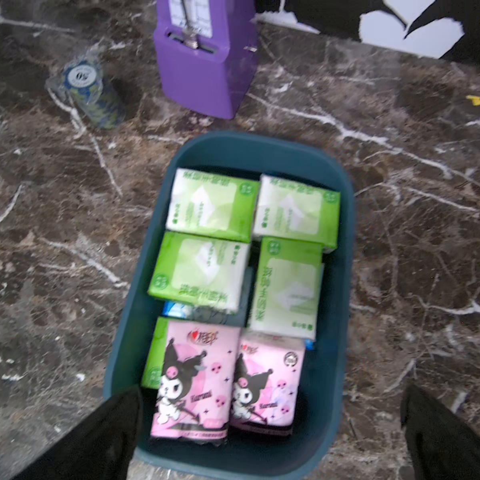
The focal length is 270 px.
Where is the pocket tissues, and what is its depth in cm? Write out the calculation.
Pixel: (212, 203)
Opposite edges: (170, 198), (254, 212)
Span in the image = √((254 - 170)² + (212 - 198)²) = 85 px
Real span ≈ 7.2 cm
Distance from the camera = focal length × real span / span in the image = 270 × 7.2 / 85 = 22.9 cm
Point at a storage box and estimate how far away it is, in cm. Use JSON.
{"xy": [125, 332], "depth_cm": 19.6}
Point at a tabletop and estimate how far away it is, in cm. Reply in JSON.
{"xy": [12, 249], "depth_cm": 26.9}
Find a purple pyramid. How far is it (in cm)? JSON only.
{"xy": [204, 75], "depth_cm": 28.0}
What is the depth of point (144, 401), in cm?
21.1
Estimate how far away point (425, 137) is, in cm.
34.1
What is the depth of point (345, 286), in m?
0.212
